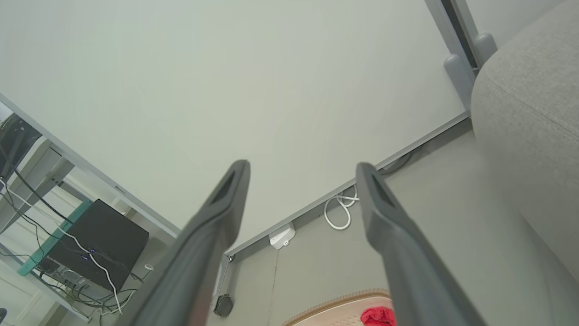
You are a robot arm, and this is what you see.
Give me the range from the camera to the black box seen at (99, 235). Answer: ~68.7in
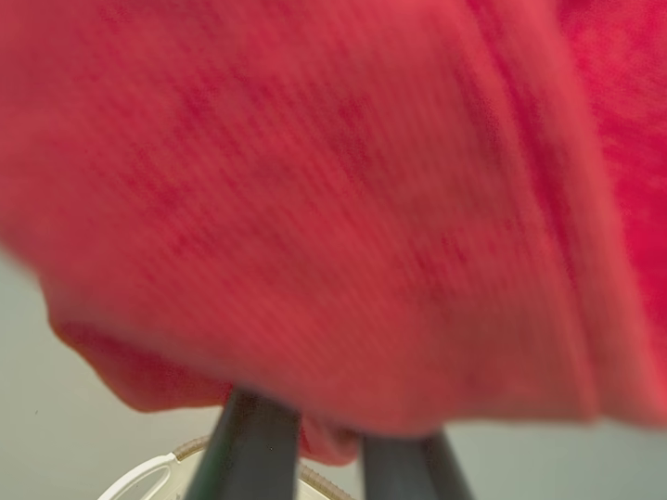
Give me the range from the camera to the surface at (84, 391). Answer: ~25.3in
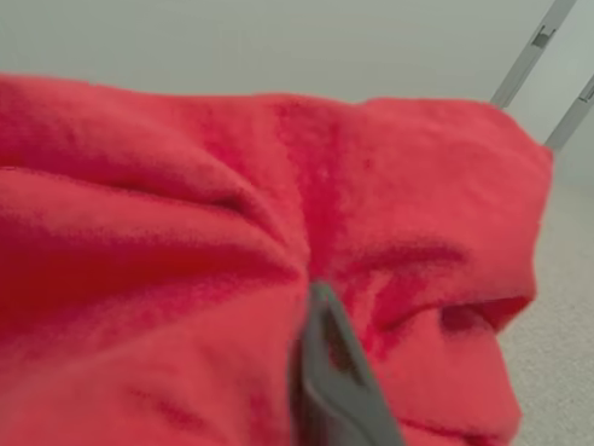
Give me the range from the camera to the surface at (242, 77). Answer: ~29.2in
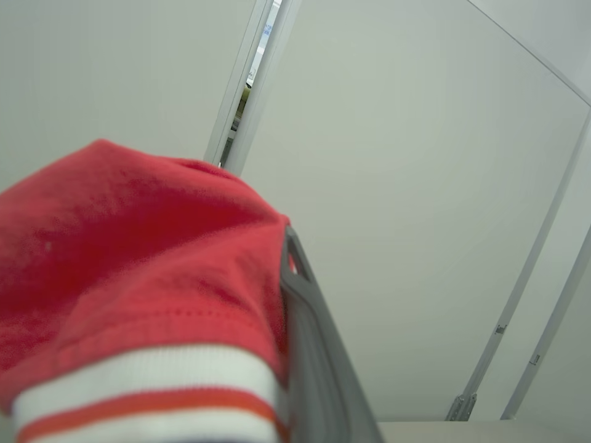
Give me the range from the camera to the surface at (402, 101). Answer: ~27.6in
